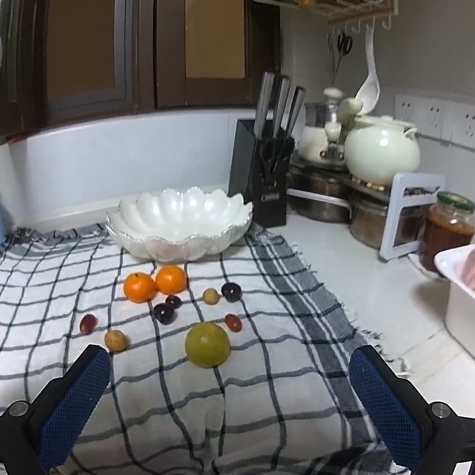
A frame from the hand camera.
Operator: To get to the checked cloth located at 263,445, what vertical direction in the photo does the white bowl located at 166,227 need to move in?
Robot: Down
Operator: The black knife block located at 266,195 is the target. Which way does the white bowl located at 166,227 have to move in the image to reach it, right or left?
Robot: Right
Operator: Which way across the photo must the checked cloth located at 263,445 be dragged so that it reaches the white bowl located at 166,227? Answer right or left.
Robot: Left
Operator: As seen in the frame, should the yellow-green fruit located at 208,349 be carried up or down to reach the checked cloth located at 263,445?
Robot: Down
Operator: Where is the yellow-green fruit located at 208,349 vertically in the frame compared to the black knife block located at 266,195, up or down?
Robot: Down
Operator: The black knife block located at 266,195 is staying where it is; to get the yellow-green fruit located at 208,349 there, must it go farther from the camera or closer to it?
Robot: Farther
